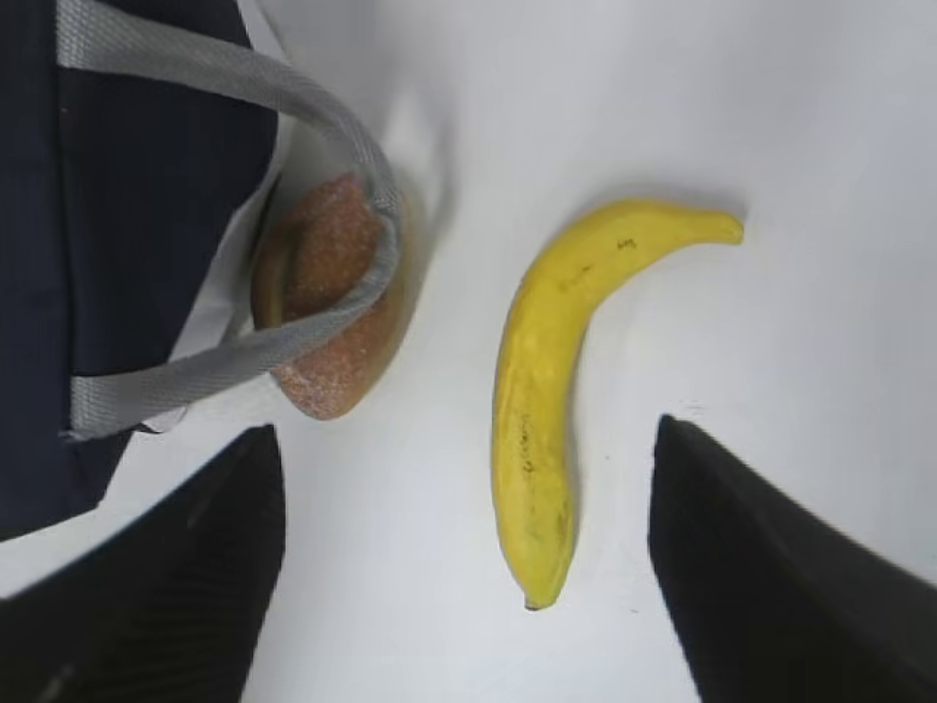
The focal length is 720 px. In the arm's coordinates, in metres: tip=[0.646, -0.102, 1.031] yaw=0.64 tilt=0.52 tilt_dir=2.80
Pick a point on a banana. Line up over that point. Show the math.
Banana: pixel (549, 397)
Where the gripper would land: (604, 372)
Gap right in the image ≈ -0.022 m
Gap up in the image ≈ -0.009 m
Image right, in the arm's axes = (cos(yaw), sin(yaw)) = (cos(0.64), sin(0.64)) = (0.802, 0.597)
Image up, in the arm's axes = (-sin(yaw), cos(yaw)) = (-0.597, 0.802)
Move = gap right × image right + gap up × image up = -0.022 × (0.802, 0.597) + (-0.009) × (-0.597, 0.802) = (-0.012, -0.020) m
Target = tip + move = (0.646, -0.102) + (-0.012, -0.020) = (0.634, -0.122) m
Length of the move = √((-0.012)² + (-0.020)²) = 0.023 m
Lined up before moving (within 0.02 m)? 0.023 ≥ 0.02, so no
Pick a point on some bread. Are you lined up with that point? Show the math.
Bread: pixel (349, 363)
Where the gripper would land: (604, 372)
Gap right in the image ≈ -0.107 m
Gap up in the image ≈ 0.007 m
Image right, in the arm's axes = (cos(yaw), sin(yaw)) = (cos(0.64), sin(0.64)) = (0.802, 0.597)
Image up, in the arm's axes = (-sin(yaw), cos(yaw)) = (-0.597, 0.802)
Move = gap right × image right + gap up × image up = -0.107 × (0.802, 0.597) + 0.007 × (-0.597, 0.802) = (-0.090, -0.058) m
Target = tip + move = (0.646, -0.102) + (-0.090, -0.058) = (0.556, -0.160) m
Length of the move = √((-0.090)² + (-0.058)²) = 0.107 m
Lined up (within 0.02 m)? 0.107 ≥ 0.02, so no
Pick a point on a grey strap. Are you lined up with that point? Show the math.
Grey strap: pixel (221, 359)
Where the gripper would land: (604, 372)
Gap right in the image ≈ -0.118 m
Gap up in the image ≈ 0.013 m
Image right, in the arm's axes = (cos(yaw), sin(yaw)) = (cos(0.64), sin(0.64)) = (0.802, 0.597)
Image up, in the arm's axes = (-sin(yaw), cos(yaw)) = (-0.597, 0.802)
Move = gap right × image right + gap up × image up = -0.118 × (0.802, 0.597) + 0.013 × (-0.597, 0.802) = (-0.102, -0.060) m
Target = tip + move = (0.646, -0.102) + (-0.102, -0.060) = (0.544, -0.162) m
Length of the move = √((-0.102)² + (-0.060)²) = 0.118 m
Lined up (within 0.02 m)? 0.118 ≥ 0.02, so no
